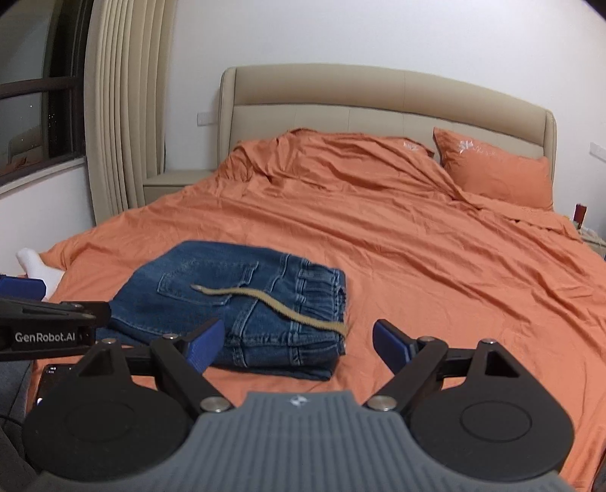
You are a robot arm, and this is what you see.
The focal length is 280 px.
<question>Find the distance between the surface at (166, 204) and the surface at (423, 258). [inches]</question>
<answer>27.6 inches.</answer>
<question>What's the distance from my viewpoint to the surface at (289, 46), in inches?</question>
<answer>51.6 inches.</answer>
<question>Please determine whether the surface at (271, 268) is closer to the camera than the surface at (106, 227).</question>
<answer>Yep.</answer>
<question>Depth of the surface at (278, 329) from the viewer, in inches?</question>
<answer>12.5 inches.</answer>
<question>What is the direct line distance between the surface at (271, 268) and the surface at (281, 88), in inches?</question>
<answer>51.1 inches.</answer>
